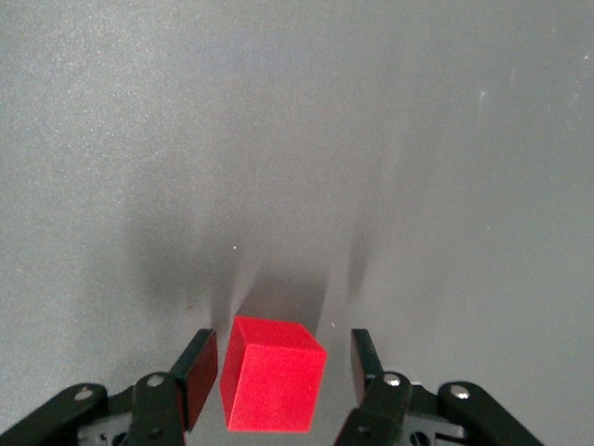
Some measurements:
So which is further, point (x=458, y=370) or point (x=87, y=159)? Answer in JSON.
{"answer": "point (x=458, y=370)"}

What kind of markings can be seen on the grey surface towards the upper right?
Small, pale specks

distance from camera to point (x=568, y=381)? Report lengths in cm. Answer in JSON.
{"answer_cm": 24.2}

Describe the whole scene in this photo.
A bright red block sits on a plain grey surface near the bottom of the view. Two black gripper fingers with silver screws reach in from the lower corners, one on each side of the block. Soft shadows spread across the surface above them, and the rest of it is empty.

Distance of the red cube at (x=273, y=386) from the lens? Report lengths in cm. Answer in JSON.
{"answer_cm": 13.1}

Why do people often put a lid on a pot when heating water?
A lid keeps the heat in, so the water boils sooner.

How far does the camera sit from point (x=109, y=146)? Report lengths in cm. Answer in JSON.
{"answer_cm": 15.1}

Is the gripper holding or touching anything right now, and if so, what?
Nothing clearly; its fingers are open around a block.

